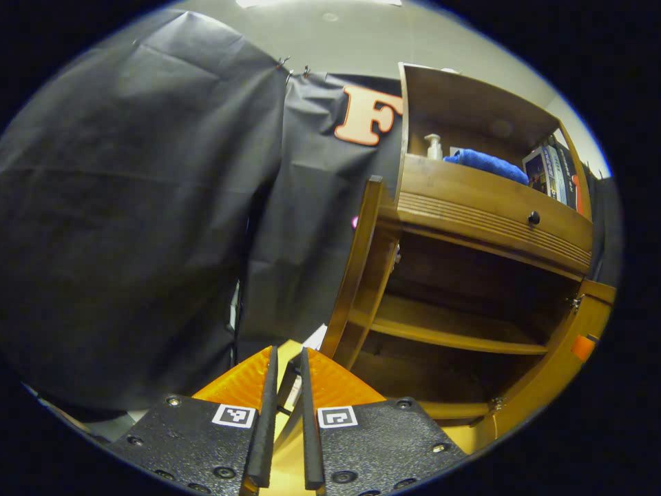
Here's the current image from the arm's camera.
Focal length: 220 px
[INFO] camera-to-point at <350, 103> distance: 0.719 meters
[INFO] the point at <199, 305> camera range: 0.531 meters
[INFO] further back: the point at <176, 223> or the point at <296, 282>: the point at <296, 282>
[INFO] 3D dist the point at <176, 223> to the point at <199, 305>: 0.296 meters
